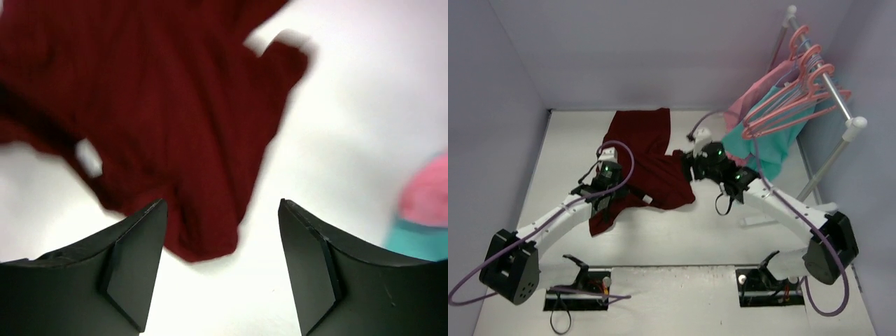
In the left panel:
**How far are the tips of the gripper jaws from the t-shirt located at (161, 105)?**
Measured from the fingertips, the t-shirt located at (161, 105) is 20.0 cm away.

